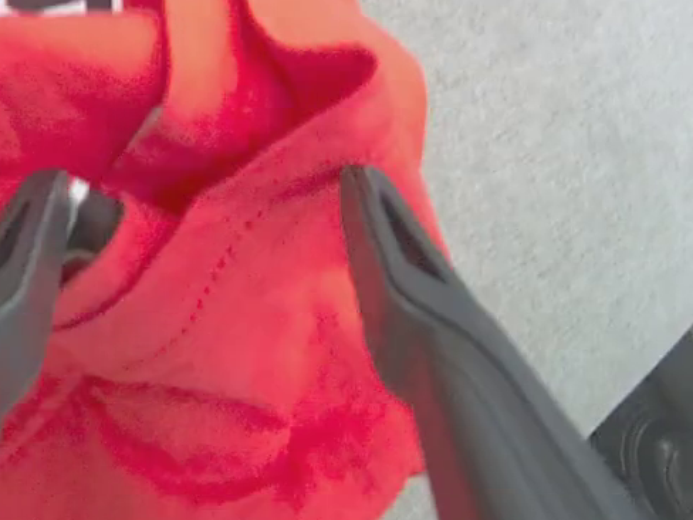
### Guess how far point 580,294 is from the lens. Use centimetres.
It's 29.8 centimetres away.

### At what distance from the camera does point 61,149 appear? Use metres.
The depth is 0.113 metres.

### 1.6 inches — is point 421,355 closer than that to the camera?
No

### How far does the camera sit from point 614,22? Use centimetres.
I'd say 33.4 centimetres.

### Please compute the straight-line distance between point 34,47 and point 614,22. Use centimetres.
Around 29.8 centimetres, point to point.

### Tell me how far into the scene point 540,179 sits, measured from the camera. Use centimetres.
Around 28.7 centimetres.

